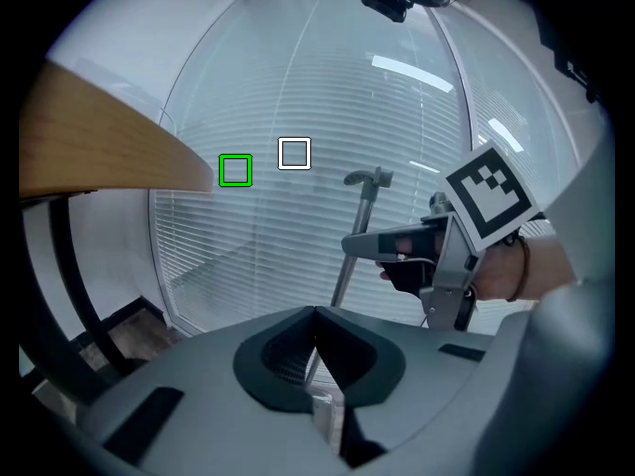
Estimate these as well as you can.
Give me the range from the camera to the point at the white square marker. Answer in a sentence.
The point at the white square marker appears at a camera distance of 0.280 m.
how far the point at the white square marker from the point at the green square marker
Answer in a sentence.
As the crow flies, the point at the white square marker to the point at the green square marker is 0.152 m.
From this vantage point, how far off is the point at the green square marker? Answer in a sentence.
The range from the camera to the point at the green square marker is 0.300 m.
